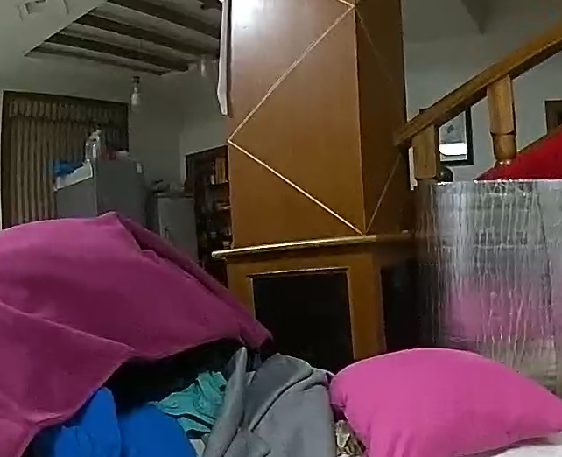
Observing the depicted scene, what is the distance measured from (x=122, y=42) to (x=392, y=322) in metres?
4.136

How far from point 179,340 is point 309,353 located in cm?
48.6

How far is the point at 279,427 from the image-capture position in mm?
926

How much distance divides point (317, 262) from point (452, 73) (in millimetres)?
3764

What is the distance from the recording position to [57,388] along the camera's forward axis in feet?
2.190

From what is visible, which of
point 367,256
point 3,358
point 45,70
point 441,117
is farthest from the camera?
point 45,70

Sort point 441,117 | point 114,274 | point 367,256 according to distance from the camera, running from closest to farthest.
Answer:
point 114,274
point 367,256
point 441,117

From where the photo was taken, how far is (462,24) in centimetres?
416.9

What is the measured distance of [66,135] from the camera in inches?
186.28

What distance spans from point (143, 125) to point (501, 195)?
4.640 metres

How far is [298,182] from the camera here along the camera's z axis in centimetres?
129.8

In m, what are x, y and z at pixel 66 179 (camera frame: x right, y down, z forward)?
(-1.865, -0.523, 4.424)

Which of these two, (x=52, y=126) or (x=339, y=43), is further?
(x=52, y=126)

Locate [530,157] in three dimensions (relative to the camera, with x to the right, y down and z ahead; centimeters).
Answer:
(58.8, -19.9, 121.3)

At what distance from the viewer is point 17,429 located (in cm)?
54.7

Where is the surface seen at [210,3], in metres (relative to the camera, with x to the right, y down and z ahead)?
(-0.643, -1.818, 4.043)

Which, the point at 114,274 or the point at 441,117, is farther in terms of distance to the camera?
the point at 441,117

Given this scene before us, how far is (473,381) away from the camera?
840mm

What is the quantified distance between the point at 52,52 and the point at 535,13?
13.021 feet

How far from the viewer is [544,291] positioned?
118.5 cm

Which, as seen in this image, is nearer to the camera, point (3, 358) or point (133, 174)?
point (3, 358)

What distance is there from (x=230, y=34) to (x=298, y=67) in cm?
25.3

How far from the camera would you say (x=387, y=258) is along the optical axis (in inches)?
50.12
